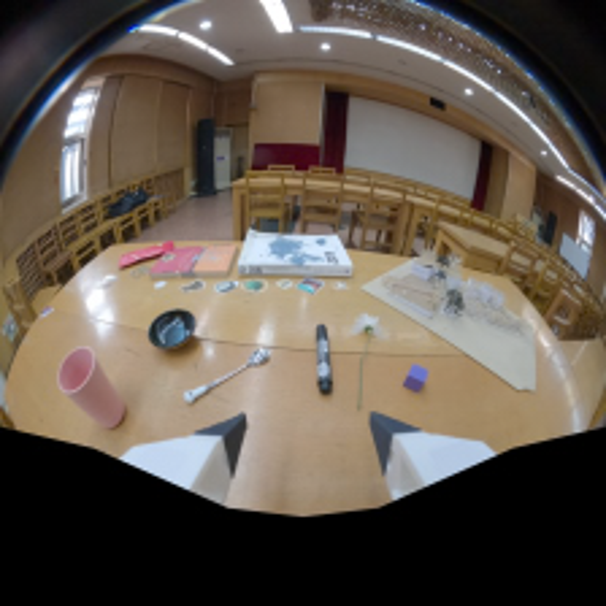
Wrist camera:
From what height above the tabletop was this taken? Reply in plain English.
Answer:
The camera is at 289 millimeters.
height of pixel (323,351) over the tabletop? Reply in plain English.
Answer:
Its height is 20 millimeters.
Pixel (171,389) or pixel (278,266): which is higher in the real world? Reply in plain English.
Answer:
Pixel (278,266) is higher.
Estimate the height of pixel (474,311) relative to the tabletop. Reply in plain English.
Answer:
It's 17 millimeters up.
